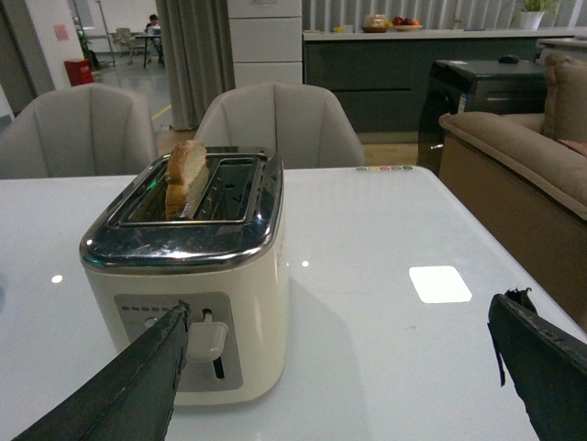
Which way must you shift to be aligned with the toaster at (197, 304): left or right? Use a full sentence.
Aligning the TCP with the toaster at (197, 304) requires a shift to the left.
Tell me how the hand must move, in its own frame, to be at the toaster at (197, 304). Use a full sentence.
Move 7.6 cm to the left, 10.7 cm down and 11.8 cm forward.
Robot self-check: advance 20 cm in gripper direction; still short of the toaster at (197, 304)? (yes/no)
no
